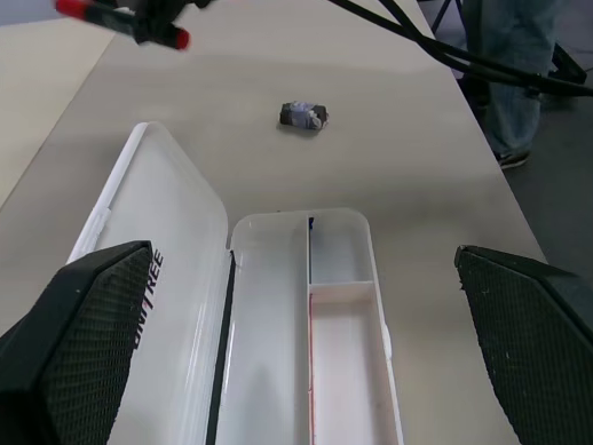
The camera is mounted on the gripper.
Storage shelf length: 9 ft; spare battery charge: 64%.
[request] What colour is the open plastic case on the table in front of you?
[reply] The open plastic case is white.
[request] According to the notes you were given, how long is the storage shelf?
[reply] 9 ft long
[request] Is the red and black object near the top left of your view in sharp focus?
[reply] No, it looks blurry.
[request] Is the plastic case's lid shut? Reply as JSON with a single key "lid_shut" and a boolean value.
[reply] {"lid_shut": false}
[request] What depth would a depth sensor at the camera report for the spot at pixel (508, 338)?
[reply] about 8.2 centimeters
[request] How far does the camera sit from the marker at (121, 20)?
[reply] about 29.7 centimeters
